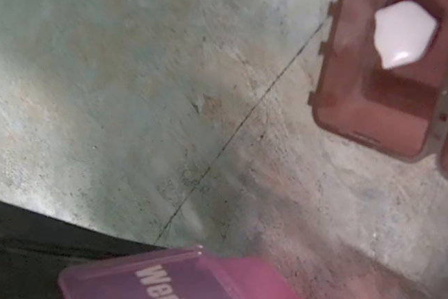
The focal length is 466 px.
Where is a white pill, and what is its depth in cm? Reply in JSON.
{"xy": [404, 31], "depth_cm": 10.5}
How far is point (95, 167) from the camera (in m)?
0.181
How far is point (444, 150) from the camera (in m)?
0.093
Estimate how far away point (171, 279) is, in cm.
11.7
